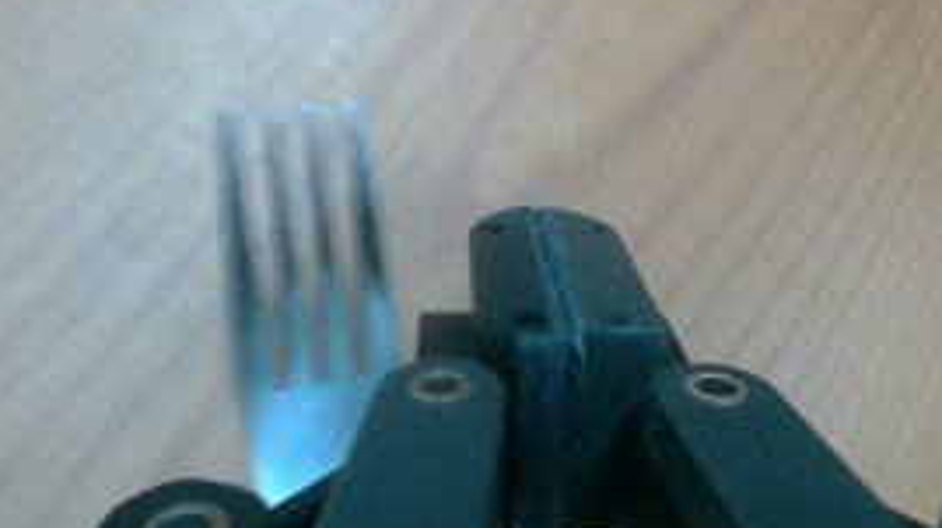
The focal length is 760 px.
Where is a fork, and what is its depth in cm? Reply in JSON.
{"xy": [309, 302], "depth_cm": 11.9}
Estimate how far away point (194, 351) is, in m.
0.113
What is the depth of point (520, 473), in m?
0.087
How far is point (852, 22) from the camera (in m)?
0.159
